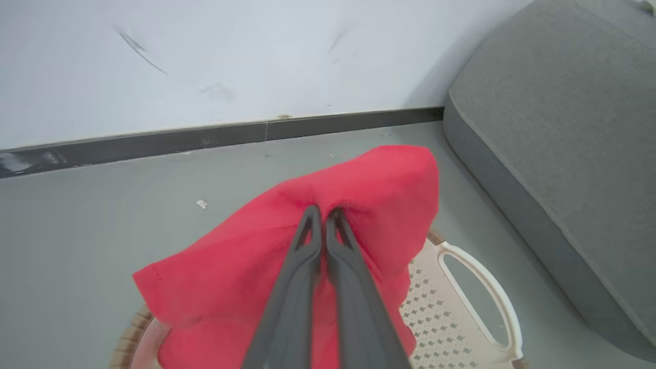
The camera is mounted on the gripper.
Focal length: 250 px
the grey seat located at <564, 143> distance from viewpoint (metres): 0.339
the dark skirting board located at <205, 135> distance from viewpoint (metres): 0.411
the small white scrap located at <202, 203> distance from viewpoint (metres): 0.374
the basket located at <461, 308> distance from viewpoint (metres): 0.239
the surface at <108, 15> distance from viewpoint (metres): 0.241
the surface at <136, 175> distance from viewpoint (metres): 0.375
